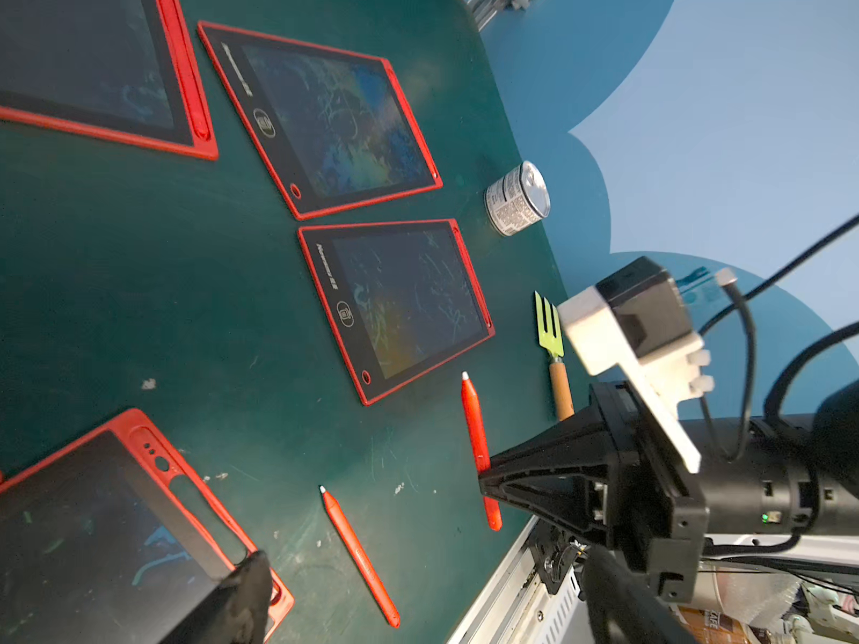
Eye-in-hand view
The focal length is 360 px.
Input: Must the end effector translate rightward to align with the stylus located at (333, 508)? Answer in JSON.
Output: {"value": false}
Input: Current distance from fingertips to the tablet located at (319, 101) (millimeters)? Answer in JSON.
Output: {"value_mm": 356}
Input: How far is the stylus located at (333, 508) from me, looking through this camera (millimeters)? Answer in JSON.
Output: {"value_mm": 252}
